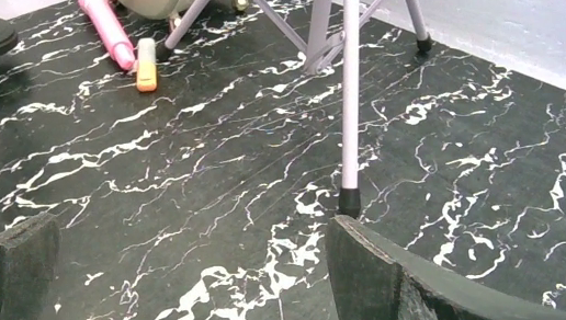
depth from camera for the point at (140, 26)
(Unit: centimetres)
~68.9 centimetres
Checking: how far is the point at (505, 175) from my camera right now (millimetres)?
~500 millimetres
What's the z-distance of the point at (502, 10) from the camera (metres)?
~0.662 metres
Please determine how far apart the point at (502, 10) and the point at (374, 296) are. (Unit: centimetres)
~65.0 centimetres
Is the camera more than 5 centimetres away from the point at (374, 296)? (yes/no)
yes
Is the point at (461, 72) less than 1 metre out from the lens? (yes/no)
yes
